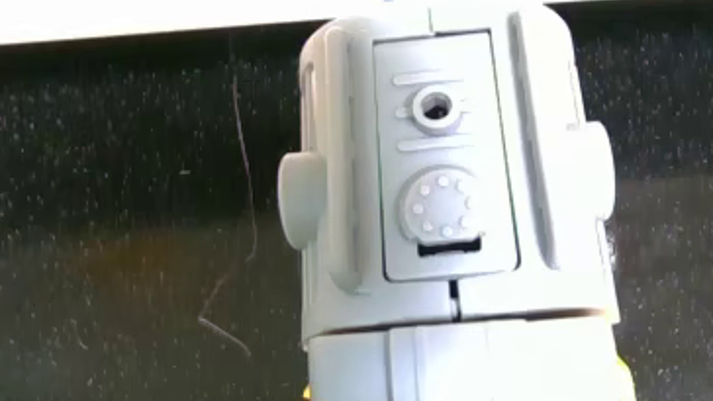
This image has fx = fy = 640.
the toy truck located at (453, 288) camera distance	83mm
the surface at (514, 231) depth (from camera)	84mm
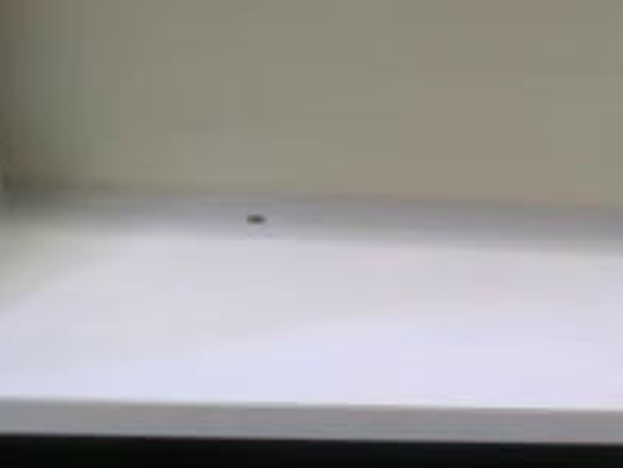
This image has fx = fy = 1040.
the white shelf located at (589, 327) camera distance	372mm
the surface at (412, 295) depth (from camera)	389mm
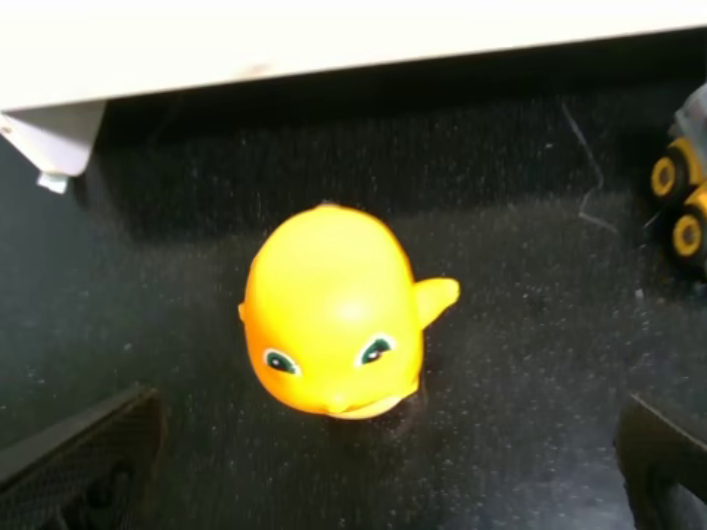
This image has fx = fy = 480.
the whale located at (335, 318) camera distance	153mm
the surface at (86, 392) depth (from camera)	289mm
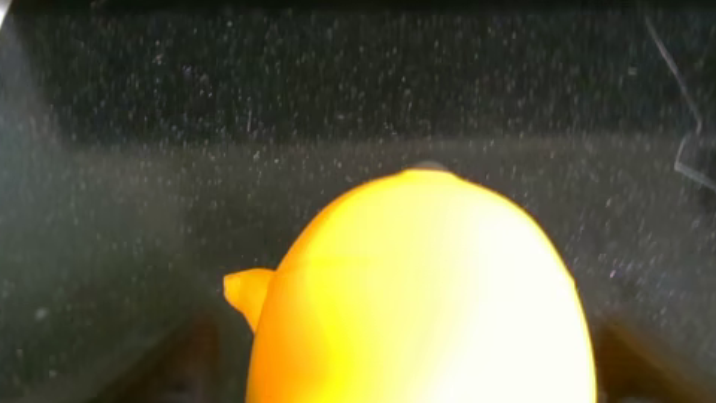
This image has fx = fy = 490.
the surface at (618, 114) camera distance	247mm
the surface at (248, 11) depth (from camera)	284mm
